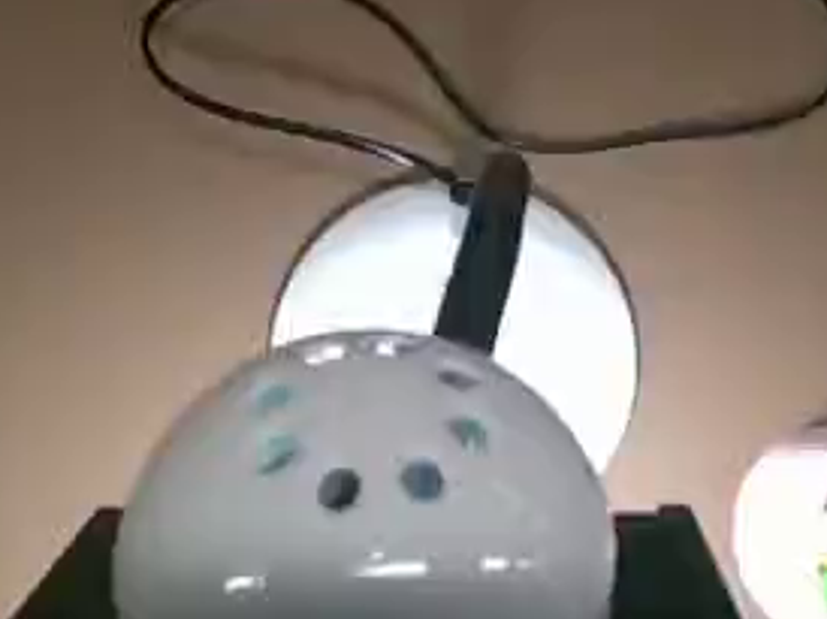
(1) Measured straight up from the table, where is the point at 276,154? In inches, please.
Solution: Its height is 0in.
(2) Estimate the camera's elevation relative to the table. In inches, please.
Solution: It's 18in up.
